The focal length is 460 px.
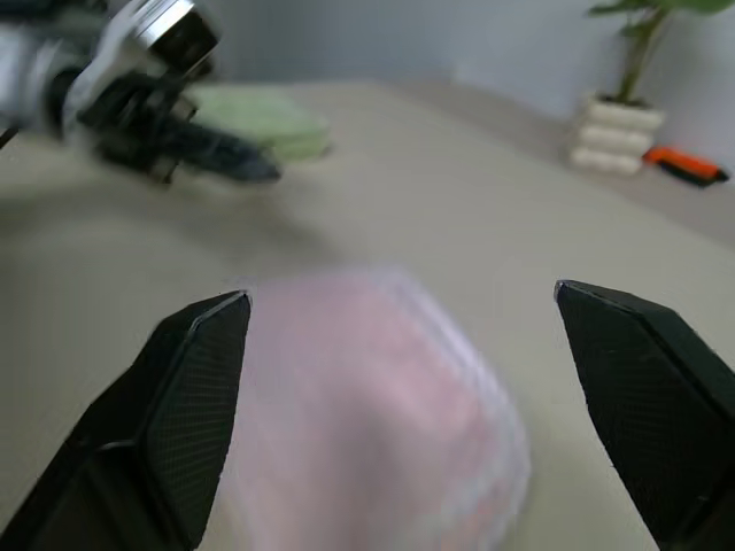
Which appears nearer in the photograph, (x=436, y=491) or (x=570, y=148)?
(x=436, y=491)

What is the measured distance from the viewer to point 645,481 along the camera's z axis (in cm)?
7.1

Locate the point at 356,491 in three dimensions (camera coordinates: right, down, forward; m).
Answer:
(-0.003, 0.091, 0.187)

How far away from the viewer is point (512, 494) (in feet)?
0.630

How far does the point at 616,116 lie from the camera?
1.756 feet

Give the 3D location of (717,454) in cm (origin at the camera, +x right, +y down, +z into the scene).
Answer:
(4.6, 2.4, 5.9)

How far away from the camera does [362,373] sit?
242mm

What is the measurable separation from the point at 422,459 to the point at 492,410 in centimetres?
5.1

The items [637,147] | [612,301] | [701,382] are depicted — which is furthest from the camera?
[637,147]

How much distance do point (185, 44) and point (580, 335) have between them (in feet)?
0.894

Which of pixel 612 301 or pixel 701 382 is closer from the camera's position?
pixel 701 382

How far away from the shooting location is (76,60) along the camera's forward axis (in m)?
0.281

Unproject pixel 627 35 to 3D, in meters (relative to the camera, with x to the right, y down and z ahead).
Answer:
(0.346, -0.313, 0.590)

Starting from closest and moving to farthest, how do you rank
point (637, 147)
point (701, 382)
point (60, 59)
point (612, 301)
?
1. point (701, 382)
2. point (612, 301)
3. point (60, 59)
4. point (637, 147)

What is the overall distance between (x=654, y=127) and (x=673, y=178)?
95 mm

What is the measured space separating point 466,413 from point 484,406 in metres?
0.012

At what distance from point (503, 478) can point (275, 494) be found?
0.099m

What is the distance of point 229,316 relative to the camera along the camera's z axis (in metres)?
0.088

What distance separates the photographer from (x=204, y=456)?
0.072 m

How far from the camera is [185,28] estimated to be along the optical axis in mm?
259

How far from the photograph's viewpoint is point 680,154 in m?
0.612

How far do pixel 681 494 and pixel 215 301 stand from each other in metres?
0.083

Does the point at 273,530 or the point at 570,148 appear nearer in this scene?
the point at 273,530
